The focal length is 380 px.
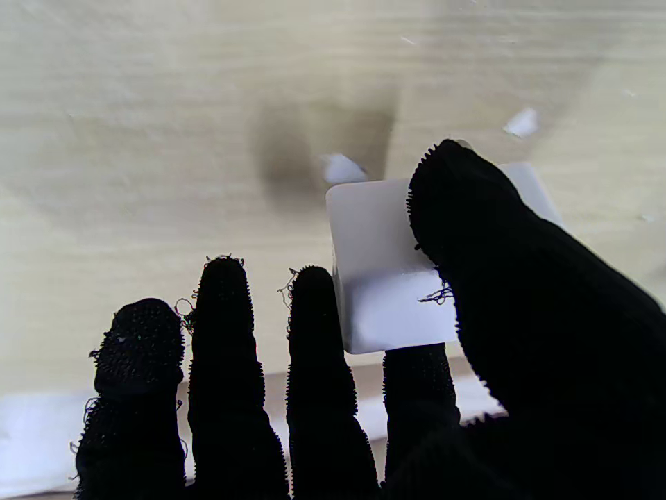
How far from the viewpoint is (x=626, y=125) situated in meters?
0.170

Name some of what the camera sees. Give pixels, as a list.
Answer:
- white cap [386,278]

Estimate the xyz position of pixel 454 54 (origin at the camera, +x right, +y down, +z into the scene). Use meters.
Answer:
(0.042, -0.067, 0.131)

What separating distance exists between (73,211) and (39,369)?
14.21 inches

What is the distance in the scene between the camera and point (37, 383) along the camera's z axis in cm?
48.2

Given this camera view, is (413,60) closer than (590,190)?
Yes

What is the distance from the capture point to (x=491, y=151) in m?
0.176

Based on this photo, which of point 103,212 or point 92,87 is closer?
point 92,87

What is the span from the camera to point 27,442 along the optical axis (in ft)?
1.839

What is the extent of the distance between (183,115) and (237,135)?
2.2cm

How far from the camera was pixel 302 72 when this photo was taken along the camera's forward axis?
0.132m

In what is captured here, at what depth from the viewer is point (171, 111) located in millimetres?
141

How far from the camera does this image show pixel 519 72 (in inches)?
5.52

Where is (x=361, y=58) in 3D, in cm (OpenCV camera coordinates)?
(1.0, -6.5, 13.0)

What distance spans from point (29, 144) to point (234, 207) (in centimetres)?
8.8

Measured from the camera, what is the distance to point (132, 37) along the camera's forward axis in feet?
0.379

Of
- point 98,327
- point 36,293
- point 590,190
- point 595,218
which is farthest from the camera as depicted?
point 98,327

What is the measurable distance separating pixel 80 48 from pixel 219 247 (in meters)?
0.129
